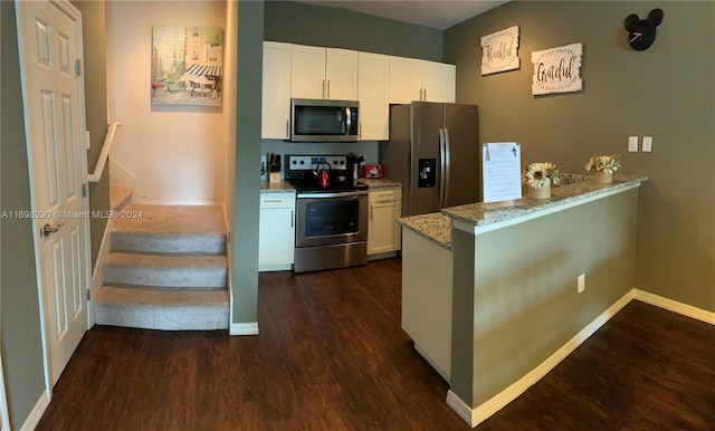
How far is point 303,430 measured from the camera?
210 cm

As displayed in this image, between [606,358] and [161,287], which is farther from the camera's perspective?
[161,287]

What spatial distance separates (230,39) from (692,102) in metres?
3.46

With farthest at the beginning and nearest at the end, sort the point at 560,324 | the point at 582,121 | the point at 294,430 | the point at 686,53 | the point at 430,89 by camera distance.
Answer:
1. the point at 430,89
2. the point at 582,121
3. the point at 686,53
4. the point at 560,324
5. the point at 294,430

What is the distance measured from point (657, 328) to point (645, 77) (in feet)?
6.32

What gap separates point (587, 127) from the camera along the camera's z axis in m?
4.01

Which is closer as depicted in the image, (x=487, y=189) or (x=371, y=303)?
(x=487, y=189)

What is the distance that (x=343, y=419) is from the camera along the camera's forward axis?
2193 mm

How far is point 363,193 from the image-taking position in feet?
15.4

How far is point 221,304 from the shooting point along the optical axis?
10.3ft

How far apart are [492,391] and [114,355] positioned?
2.23 metres

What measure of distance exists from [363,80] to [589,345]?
11.0ft

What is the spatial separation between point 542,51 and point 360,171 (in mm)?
2278

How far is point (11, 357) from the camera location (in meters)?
1.90

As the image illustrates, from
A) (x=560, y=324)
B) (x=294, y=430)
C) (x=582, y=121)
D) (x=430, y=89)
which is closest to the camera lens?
(x=294, y=430)

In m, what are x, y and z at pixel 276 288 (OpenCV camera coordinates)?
(-0.73, 0.66, 4.04)

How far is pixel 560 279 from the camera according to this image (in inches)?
105

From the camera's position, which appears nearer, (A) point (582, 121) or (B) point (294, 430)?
(B) point (294, 430)

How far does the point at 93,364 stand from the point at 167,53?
10.3 ft

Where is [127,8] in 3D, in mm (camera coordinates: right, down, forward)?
(-2244, -2026, 4391)

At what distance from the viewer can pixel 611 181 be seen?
3371mm

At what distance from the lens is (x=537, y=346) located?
8.38 feet

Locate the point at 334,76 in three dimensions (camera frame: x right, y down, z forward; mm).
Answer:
(-241, -1464, 4727)
